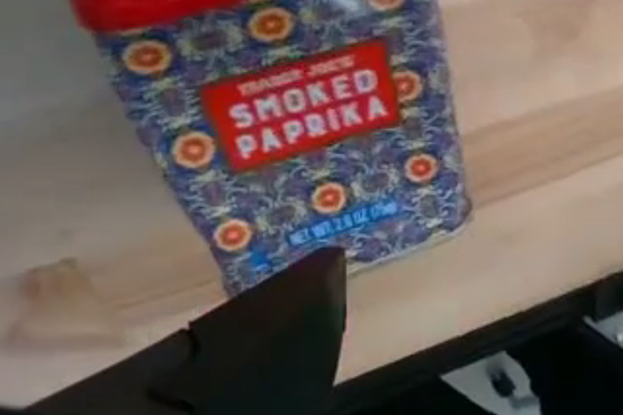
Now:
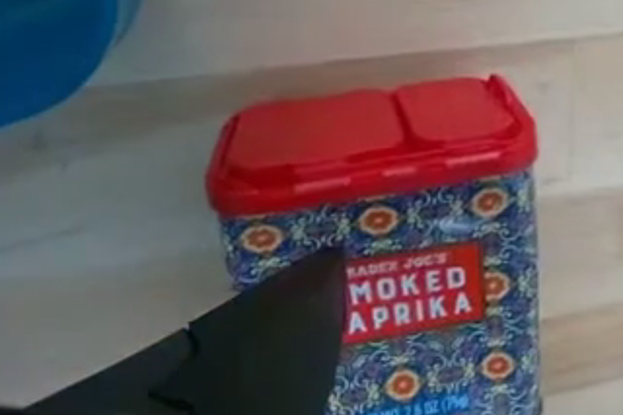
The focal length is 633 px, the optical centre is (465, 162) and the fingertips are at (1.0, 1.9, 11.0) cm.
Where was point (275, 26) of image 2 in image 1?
out of view
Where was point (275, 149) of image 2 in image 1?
out of view
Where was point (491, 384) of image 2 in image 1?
[417, 187]
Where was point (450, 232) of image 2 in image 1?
[349, 32]
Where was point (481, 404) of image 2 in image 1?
[410, 207]
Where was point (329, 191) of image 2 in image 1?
out of view
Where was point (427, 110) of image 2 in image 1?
out of view
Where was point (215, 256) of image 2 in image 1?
[104, 86]
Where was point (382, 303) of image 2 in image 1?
[292, 116]
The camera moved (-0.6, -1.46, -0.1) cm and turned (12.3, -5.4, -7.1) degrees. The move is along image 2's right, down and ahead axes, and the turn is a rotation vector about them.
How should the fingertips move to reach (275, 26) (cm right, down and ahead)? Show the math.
Match in image 1: out of view, so can't triangulate
Depth by eye ~ 14.6 cm
Right of the camera = (x - centre x) * depth / focal length = (275 - 465) * 14.6 / 633 = -4.4 cm
Down from the camera = (y - centre y) * depth / focal length = (26 - 162) * 14.6 / 633 = -3.1 cm
Offset = (right, down, depth) - fingertips = (-4.4, -3.1, 14.6) - (1.0, 1.9, 11.0) = (-5.4, -5.0, 3.6) cm
Between the fingers? no
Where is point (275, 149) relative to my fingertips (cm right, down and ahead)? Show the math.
Match in image 1: out of view, so can't triangulate
Depth by eye ~ 12.2 cm
Right of the camera = (x - centre x) * depth / focal length = (275 - 465) * 12.2 / 633 = -3.7 cm
Down from the camera = (y - centre y) * depth / focal length = (149 - 162) * 12.2 / 633 = -0.3 cm
Offset = (right, down, depth) - fingertips = (-3.7, -0.3, 12.2) - (1.0, 1.9, 11.0) = (-4.7, -2.2, 1.2) cm
Between the fingers? no
